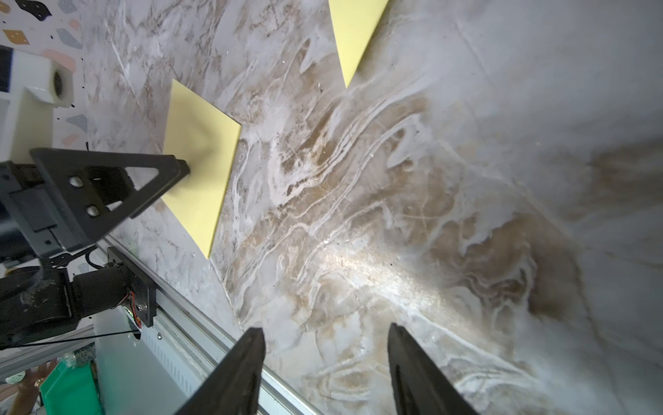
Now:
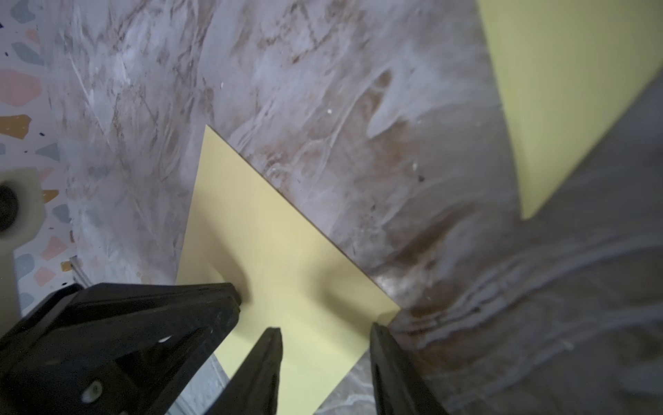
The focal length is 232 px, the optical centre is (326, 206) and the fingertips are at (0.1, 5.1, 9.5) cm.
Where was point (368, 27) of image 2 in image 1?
[301, 17]
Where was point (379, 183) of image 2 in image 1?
[304, 96]
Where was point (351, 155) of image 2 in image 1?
[293, 84]
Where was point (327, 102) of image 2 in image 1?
[282, 57]
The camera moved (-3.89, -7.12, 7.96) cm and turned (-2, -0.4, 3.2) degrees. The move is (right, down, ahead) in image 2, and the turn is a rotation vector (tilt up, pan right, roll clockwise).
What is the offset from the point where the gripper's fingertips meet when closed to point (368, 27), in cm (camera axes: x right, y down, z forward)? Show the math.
Match in image 1: (301, 17)
Lens distortion: small
Corrected for the turn = (301, 17) rotated by (2, 0.4, -3.2) degrees = (291, 5)
Parallax in x = 291 - 368 = -77 px
Pixels from centre = 291 - 326 = -35 px
Depth = (focal length · move right - pixels from centre · move ahead) / parallax = (232 · (-3.89) - (-35) · 7.96) / (-77) = (-902.48 - (-278.6)) / (-77) = -623.88 / (-77) = 8.1 cm
Right of the camera ≈ 1.5 cm
Down from the camera ≈ -5.8 cm
Offset = (right, down, depth) - fingertips = (1.5, -5.8, 8.1) - (0.1, 5.1, 9.5) = (1.4, -10.9, -1.4) cm
Between the fingers? no
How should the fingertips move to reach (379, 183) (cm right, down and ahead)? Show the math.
Match in image 1: (304, 96)
Lens distortion: small, but non-square pixels can throw off triangulation
Depth by eye ≈ 8.7 cm
Right of the camera = (x - centre x) · depth / focal length = (379 - 326) · 8.7 / 232 = 2.0 cm
Down from the camera = (y - centre y) · depth / focal length = (183 - 206) · 8.7 / 232 = -0.9 cm
Offset = (right, down, depth) - fingertips = (2.0, -0.9, 8.7) - (0.1, 5.1, 9.5) = (1.9, -6.0, -0.8) cm
Between the fingers? no
